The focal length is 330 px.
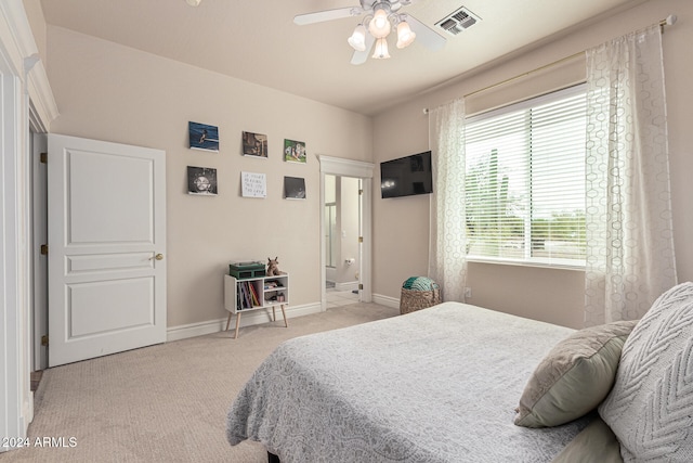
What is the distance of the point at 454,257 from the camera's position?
3.75 meters

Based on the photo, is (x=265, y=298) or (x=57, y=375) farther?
(x=265, y=298)

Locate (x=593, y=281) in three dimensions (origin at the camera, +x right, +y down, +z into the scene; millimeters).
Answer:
(2009, 405, 2701)

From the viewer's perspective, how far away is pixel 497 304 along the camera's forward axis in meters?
3.53

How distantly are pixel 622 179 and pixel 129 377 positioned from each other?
4.08 metres

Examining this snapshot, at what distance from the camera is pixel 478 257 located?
3686 millimetres

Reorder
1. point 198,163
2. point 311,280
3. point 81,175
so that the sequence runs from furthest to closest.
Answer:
point 311,280
point 198,163
point 81,175

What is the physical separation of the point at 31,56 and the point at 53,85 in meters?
1.16

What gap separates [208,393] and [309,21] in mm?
2633

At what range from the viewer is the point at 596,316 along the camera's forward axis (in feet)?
8.87

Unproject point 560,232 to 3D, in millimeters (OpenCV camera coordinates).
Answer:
(1955, 10, 3041)

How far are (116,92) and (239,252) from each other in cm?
195

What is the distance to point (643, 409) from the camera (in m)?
0.77

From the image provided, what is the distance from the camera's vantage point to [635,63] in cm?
253

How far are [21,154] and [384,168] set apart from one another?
377 centimetres

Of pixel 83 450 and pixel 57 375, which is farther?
pixel 57 375

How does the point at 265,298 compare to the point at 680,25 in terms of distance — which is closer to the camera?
the point at 680,25

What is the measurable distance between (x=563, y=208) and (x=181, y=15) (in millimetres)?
3653

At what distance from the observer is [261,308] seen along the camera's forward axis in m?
3.81

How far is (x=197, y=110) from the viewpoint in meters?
3.57

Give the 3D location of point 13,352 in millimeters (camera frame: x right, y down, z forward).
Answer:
(-1746, 636, 1744)

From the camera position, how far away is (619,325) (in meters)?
1.13

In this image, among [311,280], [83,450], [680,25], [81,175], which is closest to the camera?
[83,450]
